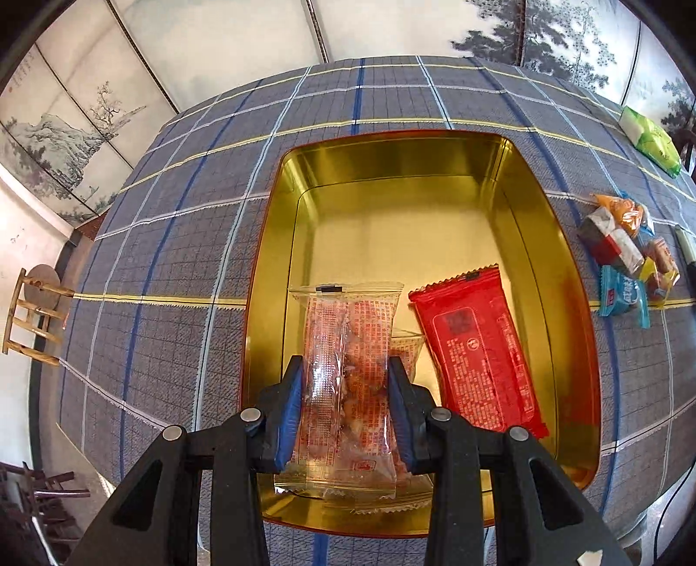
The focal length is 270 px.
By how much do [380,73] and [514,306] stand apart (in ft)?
1.298

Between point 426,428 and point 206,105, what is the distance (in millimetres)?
646

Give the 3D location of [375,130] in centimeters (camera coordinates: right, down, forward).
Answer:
(3.0, -17.3, 24.3)

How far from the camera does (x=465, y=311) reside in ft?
0.464

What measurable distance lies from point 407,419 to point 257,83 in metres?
0.598

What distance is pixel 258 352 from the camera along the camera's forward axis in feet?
0.430

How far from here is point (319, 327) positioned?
12.7 centimetres

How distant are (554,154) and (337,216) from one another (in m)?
0.252

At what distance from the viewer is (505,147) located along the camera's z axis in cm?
15.1

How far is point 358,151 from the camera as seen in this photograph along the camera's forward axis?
180 mm

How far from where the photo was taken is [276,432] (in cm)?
7.2

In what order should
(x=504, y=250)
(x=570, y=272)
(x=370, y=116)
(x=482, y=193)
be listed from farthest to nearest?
(x=370, y=116), (x=482, y=193), (x=504, y=250), (x=570, y=272)

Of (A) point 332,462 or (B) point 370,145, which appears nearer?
(A) point 332,462

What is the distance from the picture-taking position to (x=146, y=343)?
19.4 cm

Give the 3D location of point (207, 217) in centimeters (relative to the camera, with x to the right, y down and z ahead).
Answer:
(-14.1, -8.0, 23.7)

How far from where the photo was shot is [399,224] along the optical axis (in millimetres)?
189
